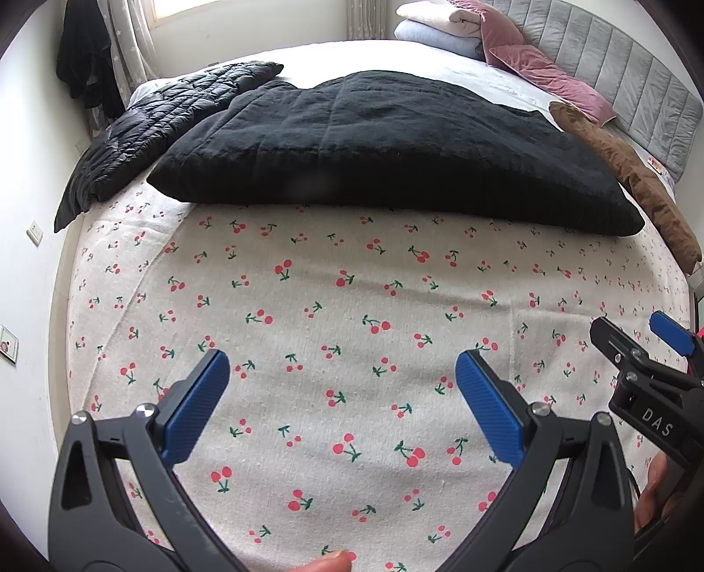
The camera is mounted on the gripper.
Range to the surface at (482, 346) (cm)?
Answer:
17 centimeters or so.
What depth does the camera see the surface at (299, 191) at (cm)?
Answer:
Approximately 22 centimeters.
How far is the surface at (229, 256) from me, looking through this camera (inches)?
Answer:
8 inches or so.
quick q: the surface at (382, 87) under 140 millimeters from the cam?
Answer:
no
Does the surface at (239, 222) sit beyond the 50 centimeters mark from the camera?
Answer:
no
